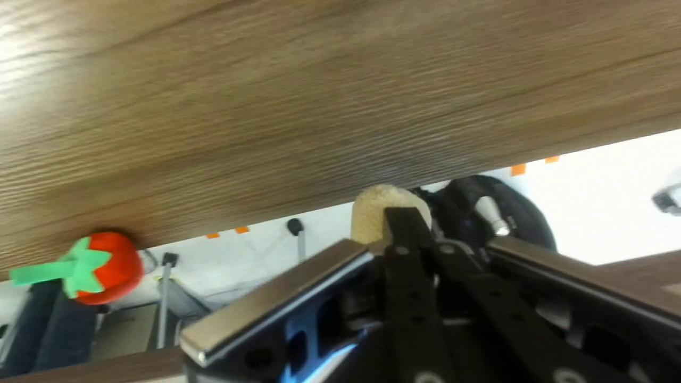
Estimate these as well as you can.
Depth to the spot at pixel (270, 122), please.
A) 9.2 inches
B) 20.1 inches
A)
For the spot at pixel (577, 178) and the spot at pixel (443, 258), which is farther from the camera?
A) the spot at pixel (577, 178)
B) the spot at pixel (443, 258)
A)
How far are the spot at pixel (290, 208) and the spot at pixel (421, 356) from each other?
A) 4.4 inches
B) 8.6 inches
B)
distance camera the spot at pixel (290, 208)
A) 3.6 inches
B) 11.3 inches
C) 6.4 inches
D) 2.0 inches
B)
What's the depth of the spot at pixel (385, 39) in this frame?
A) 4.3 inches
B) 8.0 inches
B)
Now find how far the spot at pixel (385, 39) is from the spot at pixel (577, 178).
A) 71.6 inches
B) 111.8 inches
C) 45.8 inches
C)
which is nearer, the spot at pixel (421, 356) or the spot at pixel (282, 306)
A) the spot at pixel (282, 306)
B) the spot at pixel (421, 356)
B)
